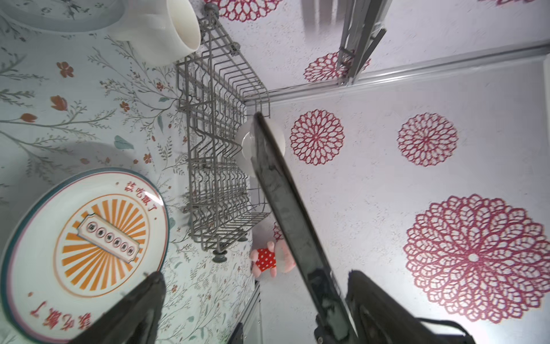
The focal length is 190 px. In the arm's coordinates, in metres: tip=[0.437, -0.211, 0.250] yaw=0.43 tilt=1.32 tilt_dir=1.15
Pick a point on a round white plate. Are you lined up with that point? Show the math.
Round white plate: pixel (88, 242)
Going straight down, the gripper lands at: (7, 252)
Offset right in the picture ≈ 0.051 m
Offset up in the picture ≈ 0.004 m
Picture right, in the arm's axes = (cos(yaw), sin(yaw)) = (cos(0.43), sin(0.43)) = (0.909, 0.417)
Picture up, in the arm's axes = (-sin(yaw), cos(yaw)) = (-0.417, 0.909)
Move = offset right · picture right + offset up · picture up = 0.051 · (0.909, 0.417) + 0.004 · (-0.417, 0.909) = (0.045, 0.025) m
Target = tip + move = (0.437, -0.211) + (0.045, 0.025) = (0.482, -0.186) m
Length of the move = √(0.045² + 0.025²) = 0.051 m
Lined up (within 0.02 m)? 0.051 ≥ 0.02, so no
